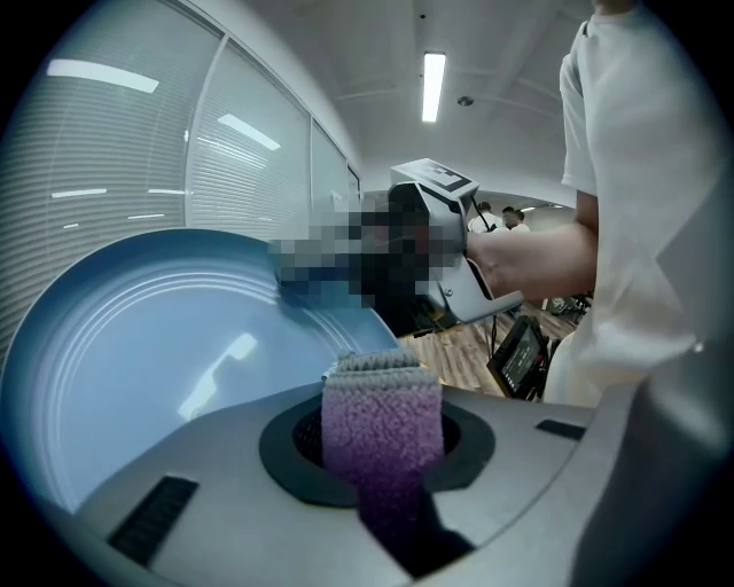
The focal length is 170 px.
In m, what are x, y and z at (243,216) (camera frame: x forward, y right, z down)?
(0.767, -0.676, -0.405)

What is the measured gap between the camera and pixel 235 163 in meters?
0.64

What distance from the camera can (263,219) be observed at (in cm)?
91.0

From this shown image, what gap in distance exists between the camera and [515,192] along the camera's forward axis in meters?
2.54

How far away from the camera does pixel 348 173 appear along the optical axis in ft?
7.65

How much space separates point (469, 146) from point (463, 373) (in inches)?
156.06

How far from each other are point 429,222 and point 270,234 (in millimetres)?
1152

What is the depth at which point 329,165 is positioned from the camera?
1.71 metres

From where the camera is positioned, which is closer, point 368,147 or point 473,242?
point 473,242

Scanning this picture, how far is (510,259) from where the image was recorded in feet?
0.42

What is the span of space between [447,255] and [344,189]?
2.58 meters

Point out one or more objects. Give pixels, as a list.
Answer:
- folded purple-grey cloth (382, 394)

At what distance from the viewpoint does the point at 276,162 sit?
0.93 meters

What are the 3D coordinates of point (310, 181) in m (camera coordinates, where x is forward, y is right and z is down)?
(1.368, -0.537, -0.994)

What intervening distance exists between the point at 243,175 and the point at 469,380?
2.06 m

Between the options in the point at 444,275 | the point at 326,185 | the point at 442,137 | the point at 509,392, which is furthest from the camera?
the point at 442,137

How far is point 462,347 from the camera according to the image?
5.170 feet

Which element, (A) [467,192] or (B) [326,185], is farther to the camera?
(B) [326,185]
